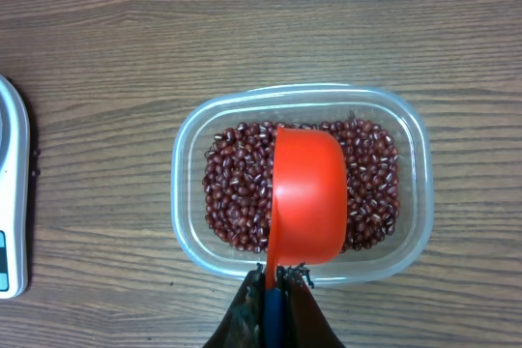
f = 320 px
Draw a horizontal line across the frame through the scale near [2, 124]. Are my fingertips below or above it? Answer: Below
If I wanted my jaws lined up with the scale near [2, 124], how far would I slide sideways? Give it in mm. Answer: Left 253 mm
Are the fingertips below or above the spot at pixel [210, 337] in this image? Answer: Above
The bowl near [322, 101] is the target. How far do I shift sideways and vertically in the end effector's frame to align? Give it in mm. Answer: Right 24 mm / up 29 mm
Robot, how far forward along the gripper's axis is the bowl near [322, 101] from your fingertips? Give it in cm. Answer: 12.8 cm
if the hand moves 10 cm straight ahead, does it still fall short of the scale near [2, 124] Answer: Yes
